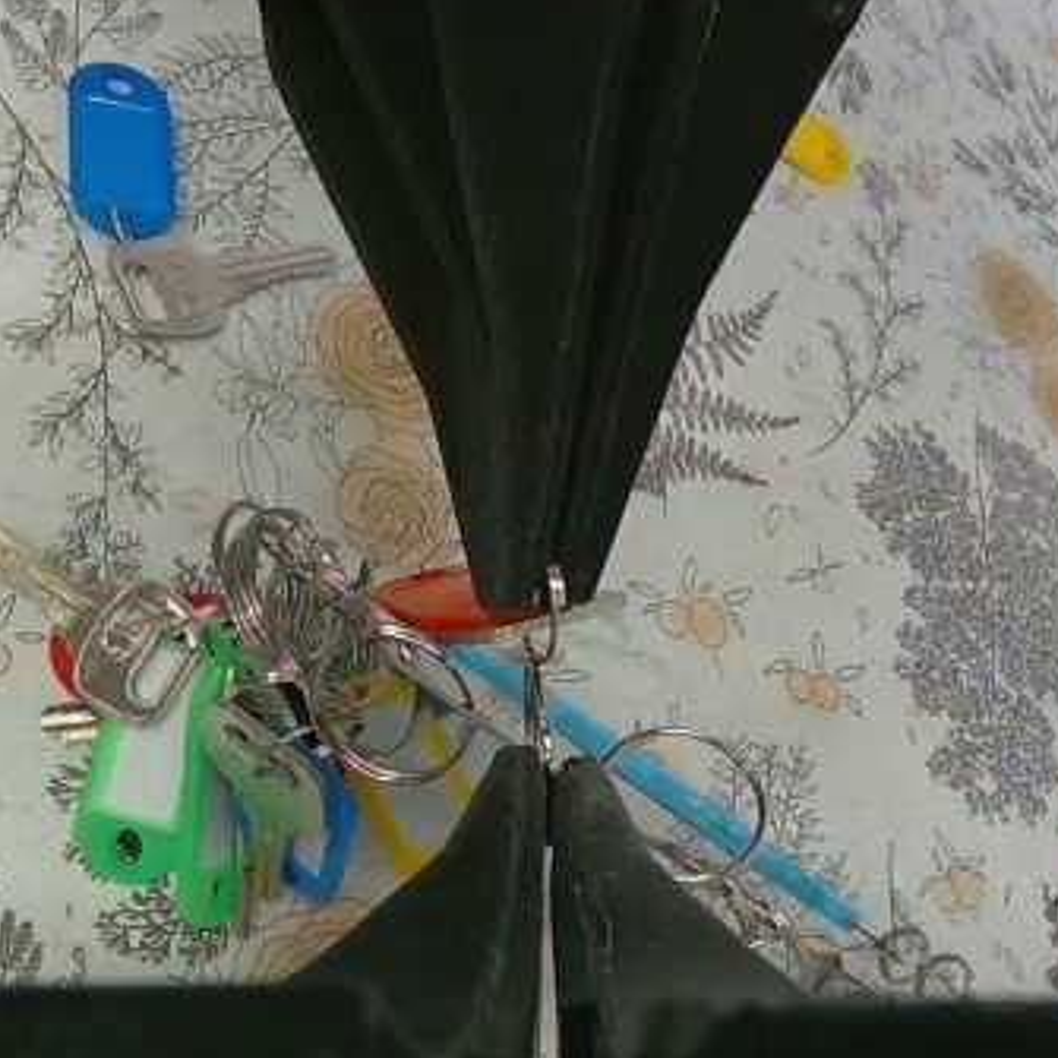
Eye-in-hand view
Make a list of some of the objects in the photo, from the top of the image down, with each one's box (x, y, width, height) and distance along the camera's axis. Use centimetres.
- blue key tag: [66, 63, 111, 177]; 26.9 cm
- silver key: [107, 231, 231, 107]; 26.5 cm
- green key tag: [76, 647, 155, 237]; 21.0 cm
- green key tag: [202, 698, 126, 142]; 19.7 cm
- silver key: [38, 701, 63, 44]; 22.1 cm
- blue key tag: [281, 767, 79, 133]; 22.6 cm
- green key tag: [171, 771, 72, 158]; 20.9 cm
- silver key: [234, 824, 53, 117]; 22.4 cm

